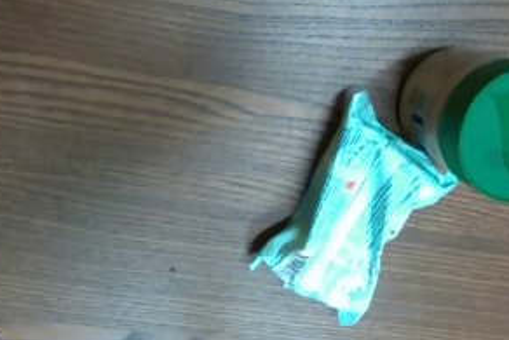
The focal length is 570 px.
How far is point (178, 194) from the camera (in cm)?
33.4
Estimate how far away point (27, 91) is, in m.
0.306
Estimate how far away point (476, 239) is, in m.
0.369
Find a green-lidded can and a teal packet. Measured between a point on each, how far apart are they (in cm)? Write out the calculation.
Green-lidded can: pixel (495, 115), depth ≈ 25.4 cm
Teal packet: pixel (379, 180), depth ≈ 31.2 cm
Difference in the image plane ≈ 5.2 cm
Depth difference = 31.2 − 25.4 = 5.8 cm
Total distance = √(difference in the image plane² + depth difference²) = √(5.2² + 5.8²) = 7.8 cm
